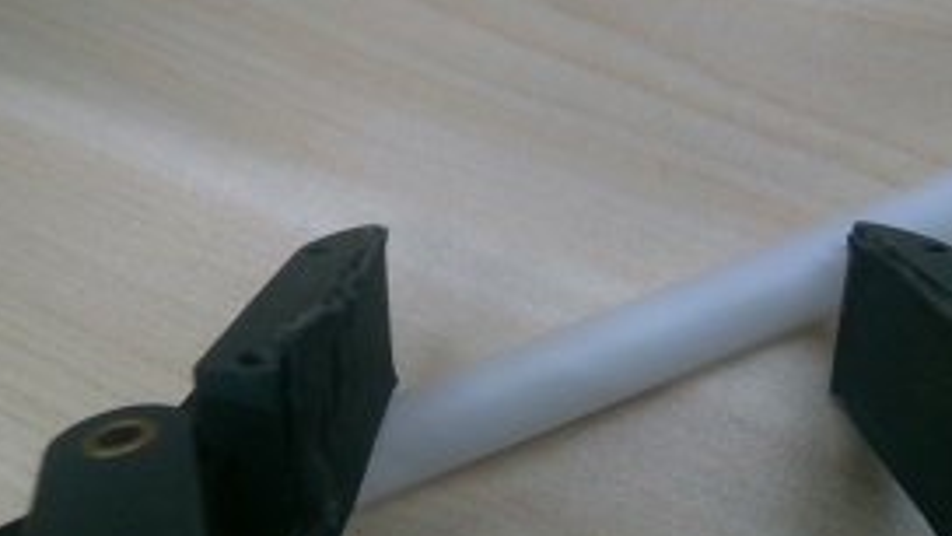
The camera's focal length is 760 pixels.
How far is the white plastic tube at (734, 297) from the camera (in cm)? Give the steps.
True span: about 1.2 cm
Edges: (723, 268), (754, 346)
Apparent span = sqrt((754 - 723)^2 + (346 - 268)^2) = 84 px
Distance = focal length * true span / apparent span = 760 * 1.2 / 84 = 10.9 cm
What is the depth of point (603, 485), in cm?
10.6
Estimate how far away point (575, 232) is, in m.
0.121
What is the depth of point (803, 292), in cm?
10.3
